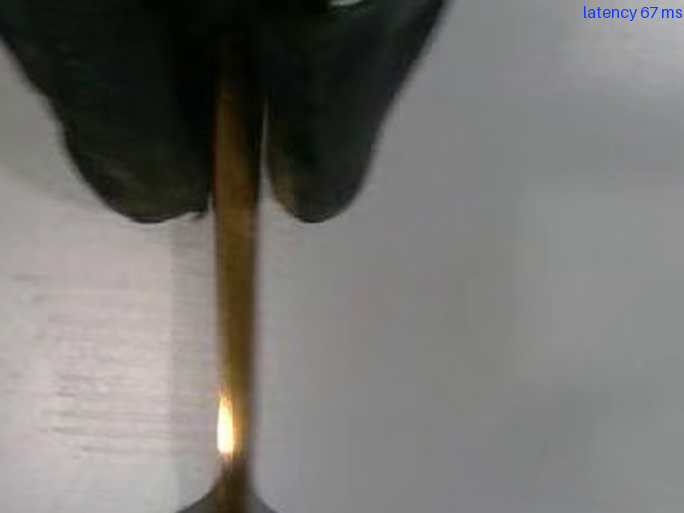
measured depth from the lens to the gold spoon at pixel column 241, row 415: 0.107 m
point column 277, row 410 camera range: 0.110 m
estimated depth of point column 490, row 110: 0.108 m
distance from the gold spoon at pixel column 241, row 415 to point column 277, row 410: 0.006 m
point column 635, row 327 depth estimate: 0.120 m
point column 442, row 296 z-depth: 0.112 m
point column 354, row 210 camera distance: 0.106 m
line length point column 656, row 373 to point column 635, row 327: 0.009 m
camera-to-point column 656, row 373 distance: 0.123 m
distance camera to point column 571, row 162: 0.112 m
